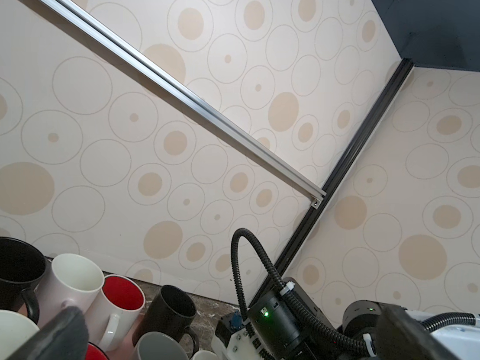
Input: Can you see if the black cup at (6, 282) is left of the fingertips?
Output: Yes
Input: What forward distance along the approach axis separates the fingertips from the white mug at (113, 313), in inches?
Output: Approximately 9.5 inches
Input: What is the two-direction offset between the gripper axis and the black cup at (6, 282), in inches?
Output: Left by 10.5 inches, down by 7.6 inches
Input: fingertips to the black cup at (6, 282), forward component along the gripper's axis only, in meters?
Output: Approximately 0.186 meters
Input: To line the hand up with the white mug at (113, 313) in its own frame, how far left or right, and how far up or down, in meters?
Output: Left by 0.182 meters, down by 0.321 meters
